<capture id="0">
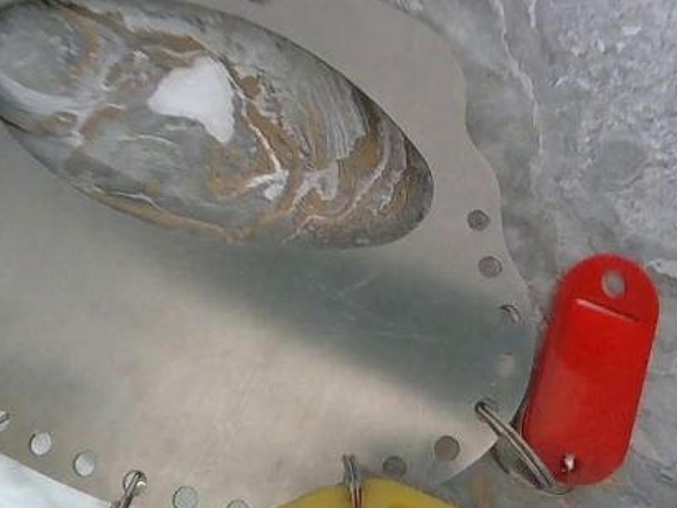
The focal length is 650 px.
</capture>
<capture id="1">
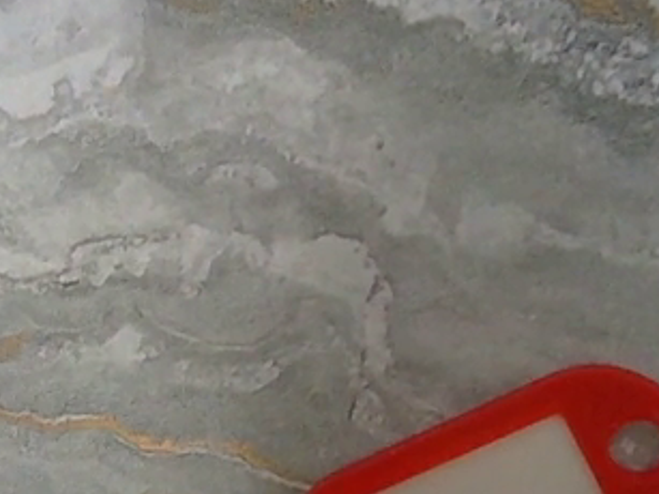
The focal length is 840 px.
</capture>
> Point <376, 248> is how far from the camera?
approx. 9.6 cm
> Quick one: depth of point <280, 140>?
approx. 9.7 cm
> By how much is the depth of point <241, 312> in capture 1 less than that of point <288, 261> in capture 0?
4.0 cm
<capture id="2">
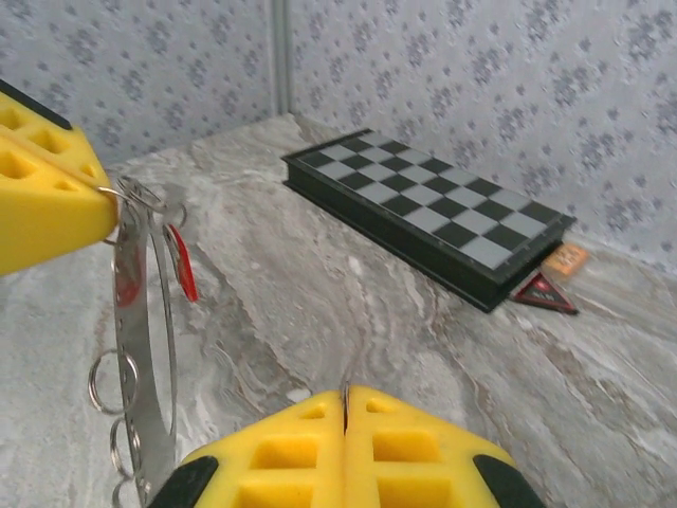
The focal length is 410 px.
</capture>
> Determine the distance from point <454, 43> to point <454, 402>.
approx. 49.3 cm
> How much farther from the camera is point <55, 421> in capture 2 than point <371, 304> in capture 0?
18.1 cm
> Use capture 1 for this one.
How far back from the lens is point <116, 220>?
approx. 10.2 cm
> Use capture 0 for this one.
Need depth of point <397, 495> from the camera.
approx. 8.5 cm
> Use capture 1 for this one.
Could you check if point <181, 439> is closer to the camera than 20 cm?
yes
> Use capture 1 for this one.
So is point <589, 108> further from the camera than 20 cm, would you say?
no
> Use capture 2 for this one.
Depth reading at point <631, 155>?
approx. 48.6 cm
